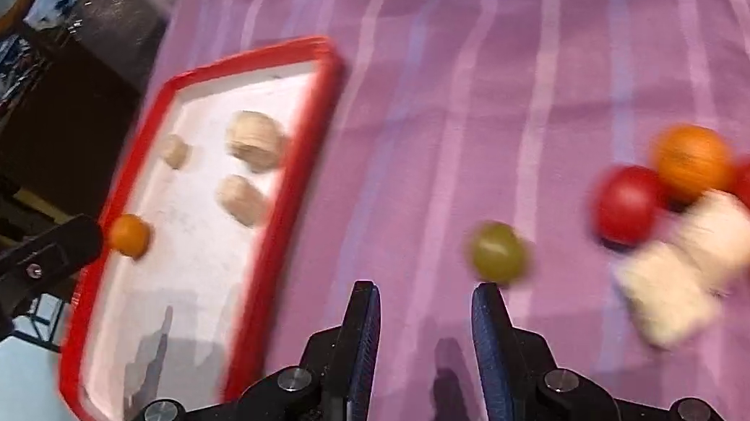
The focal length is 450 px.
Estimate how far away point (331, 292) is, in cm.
21.8
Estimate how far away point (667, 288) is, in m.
0.140
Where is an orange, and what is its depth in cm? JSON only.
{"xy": [690, 155], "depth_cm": 15.1}
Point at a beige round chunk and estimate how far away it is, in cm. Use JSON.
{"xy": [256, 139], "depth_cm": 25.8}
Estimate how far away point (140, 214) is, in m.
0.326
